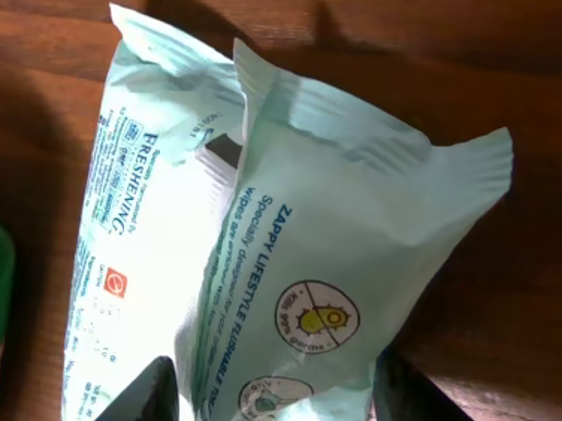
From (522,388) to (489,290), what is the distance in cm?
2.0

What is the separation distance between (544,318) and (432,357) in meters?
0.02

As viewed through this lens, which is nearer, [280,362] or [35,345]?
[280,362]

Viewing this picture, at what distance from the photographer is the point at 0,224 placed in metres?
0.14

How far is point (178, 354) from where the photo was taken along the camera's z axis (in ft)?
0.29

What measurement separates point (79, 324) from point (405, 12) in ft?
0.29

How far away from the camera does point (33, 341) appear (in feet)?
0.47

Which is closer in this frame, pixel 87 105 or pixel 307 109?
pixel 307 109

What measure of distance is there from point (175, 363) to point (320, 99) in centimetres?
5.5

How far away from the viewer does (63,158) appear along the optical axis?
0.410 feet

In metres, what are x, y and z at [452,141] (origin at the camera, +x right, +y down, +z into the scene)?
(0.031, -0.013, 0.090)

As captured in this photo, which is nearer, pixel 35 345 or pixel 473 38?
pixel 473 38

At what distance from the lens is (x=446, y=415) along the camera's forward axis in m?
0.07

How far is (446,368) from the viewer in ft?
0.32

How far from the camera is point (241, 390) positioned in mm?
83

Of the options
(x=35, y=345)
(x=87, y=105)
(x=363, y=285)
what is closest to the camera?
(x=363, y=285)

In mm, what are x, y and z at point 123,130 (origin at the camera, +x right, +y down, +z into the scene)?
(-30, -15, 92)

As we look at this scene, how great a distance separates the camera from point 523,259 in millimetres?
89

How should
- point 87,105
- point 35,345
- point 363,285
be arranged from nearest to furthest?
point 363,285, point 87,105, point 35,345

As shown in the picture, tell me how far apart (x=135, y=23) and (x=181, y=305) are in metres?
0.06

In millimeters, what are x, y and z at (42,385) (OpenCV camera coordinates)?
(-73, 54, 145)

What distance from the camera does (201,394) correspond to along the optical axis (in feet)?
0.28

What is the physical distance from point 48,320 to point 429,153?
0.12 meters
